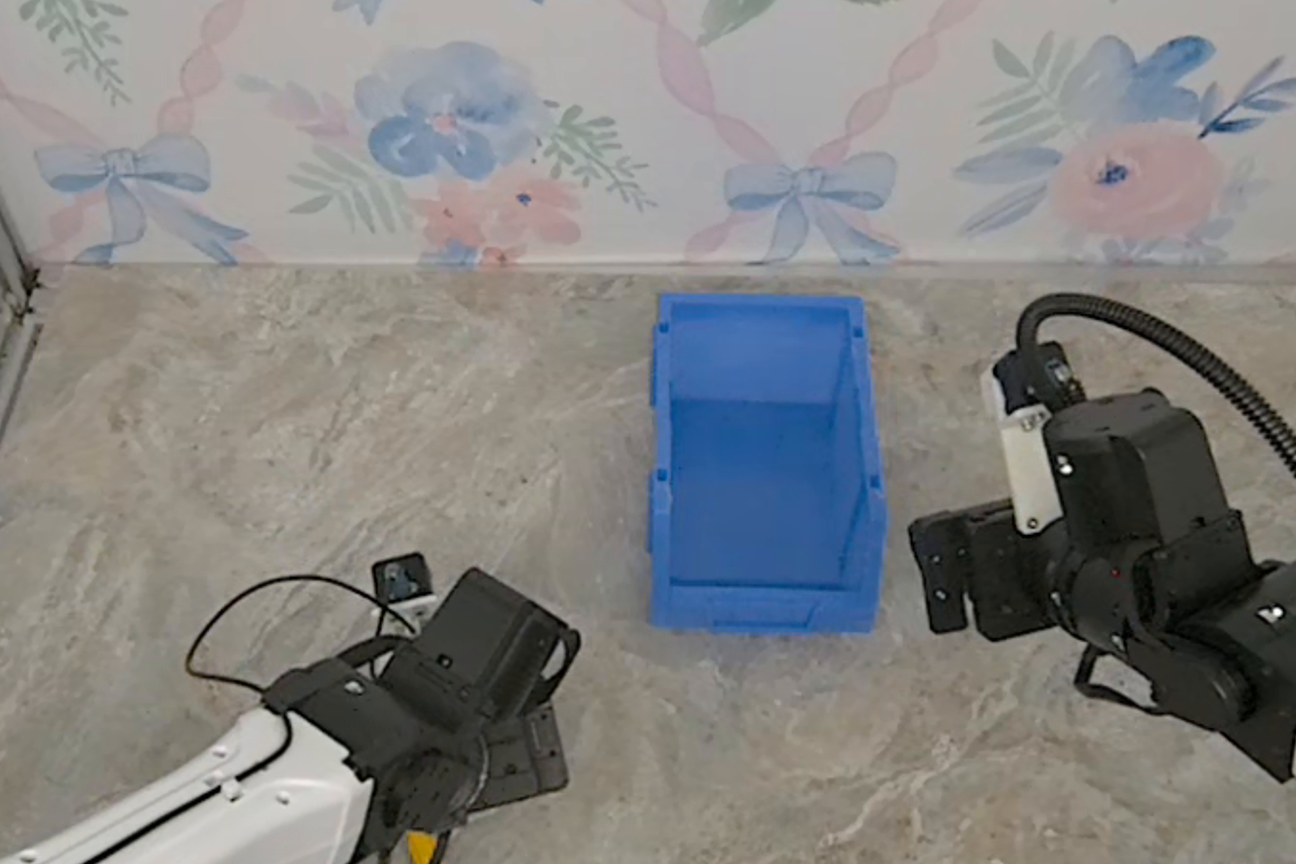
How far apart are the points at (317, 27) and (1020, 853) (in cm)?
76.6
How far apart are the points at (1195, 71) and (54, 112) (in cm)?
89.3
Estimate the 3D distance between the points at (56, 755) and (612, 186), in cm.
61.0
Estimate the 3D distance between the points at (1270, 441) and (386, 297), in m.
0.807
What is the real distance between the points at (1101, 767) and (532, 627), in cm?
45.5
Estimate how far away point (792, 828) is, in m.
0.920
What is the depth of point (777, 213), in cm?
122.1
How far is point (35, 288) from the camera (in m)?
1.250
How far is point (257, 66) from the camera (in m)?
1.100
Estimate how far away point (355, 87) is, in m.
1.120
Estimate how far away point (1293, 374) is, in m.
1.164
